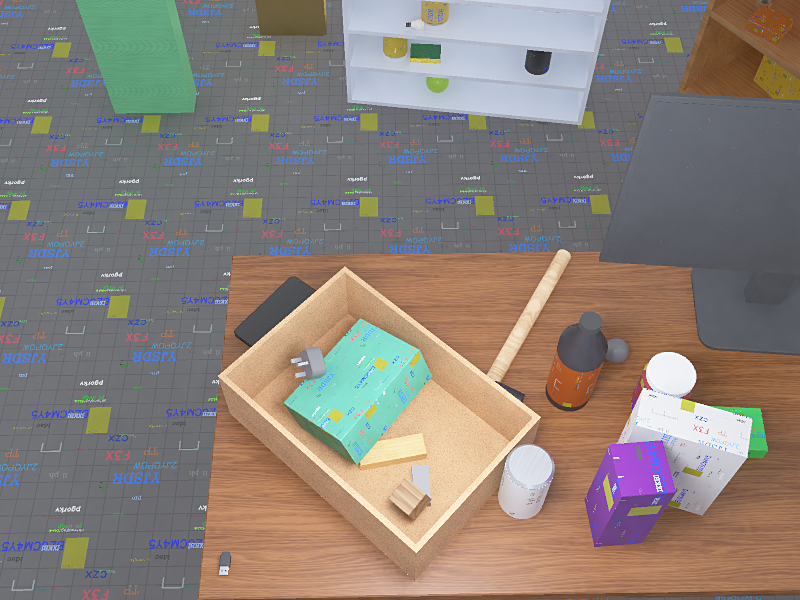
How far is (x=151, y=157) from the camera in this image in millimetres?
2808

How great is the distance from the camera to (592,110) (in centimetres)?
292.5

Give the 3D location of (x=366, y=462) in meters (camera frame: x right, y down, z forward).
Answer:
(-0.049, 0.237, 1.356)

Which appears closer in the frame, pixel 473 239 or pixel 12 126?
pixel 473 239

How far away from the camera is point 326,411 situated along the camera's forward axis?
1.32 meters

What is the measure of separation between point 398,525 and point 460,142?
5.679 feet

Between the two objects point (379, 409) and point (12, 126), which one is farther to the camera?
point (12, 126)

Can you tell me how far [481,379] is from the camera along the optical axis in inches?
52.35

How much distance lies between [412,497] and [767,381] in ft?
1.98

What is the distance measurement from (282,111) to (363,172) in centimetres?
36.1

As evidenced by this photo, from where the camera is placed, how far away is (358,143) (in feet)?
9.33

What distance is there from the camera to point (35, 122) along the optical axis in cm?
288.5

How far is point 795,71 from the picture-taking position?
2229mm

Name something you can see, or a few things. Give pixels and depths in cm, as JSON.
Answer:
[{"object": "plug", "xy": [224, 563], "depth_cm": 128.9}, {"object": "cube", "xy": [410, 498], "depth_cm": 129.4}]

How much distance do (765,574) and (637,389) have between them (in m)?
0.31

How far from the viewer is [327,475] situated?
1250mm

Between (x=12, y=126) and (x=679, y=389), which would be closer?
(x=679, y=389)

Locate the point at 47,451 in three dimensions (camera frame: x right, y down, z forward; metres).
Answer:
(-0.865, 0.372, 2.280)
